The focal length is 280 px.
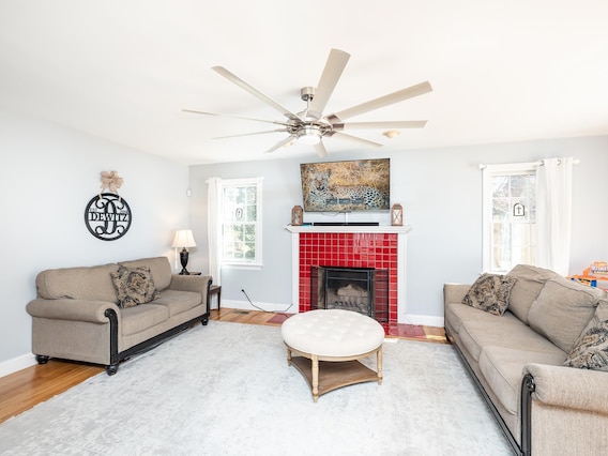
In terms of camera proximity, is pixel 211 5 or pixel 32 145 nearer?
pixel 211 5

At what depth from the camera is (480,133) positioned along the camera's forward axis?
3.21 m

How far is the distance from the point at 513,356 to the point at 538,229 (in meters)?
2.30

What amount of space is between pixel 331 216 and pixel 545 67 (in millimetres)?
2818

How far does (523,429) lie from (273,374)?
70.8 inches

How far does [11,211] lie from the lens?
2.63m

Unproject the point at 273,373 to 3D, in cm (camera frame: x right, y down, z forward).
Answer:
(-27, 130, 255)

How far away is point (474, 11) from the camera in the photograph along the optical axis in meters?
1.38

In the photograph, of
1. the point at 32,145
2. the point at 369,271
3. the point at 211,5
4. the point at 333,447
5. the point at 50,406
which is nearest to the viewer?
the point at 211,5

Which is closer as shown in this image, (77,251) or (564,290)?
(564,290)

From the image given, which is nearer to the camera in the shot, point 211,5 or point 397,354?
point 211,5

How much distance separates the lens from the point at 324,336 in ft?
7.57

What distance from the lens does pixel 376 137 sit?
3.38m

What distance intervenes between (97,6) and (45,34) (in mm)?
484

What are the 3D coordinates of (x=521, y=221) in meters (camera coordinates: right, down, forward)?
(2.79, -0.09, 3.59)

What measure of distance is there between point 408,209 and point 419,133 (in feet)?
3.61

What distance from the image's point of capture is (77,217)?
3.20m

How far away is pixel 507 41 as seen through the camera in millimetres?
1596

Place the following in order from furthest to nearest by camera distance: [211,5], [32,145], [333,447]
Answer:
[32,145], [333,447], [211,5]

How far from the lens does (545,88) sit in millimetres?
2147

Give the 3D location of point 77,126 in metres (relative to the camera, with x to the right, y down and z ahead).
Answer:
(-2.43, -1.09, 3.07)

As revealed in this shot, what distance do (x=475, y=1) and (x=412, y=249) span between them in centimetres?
302

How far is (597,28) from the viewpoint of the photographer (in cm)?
150
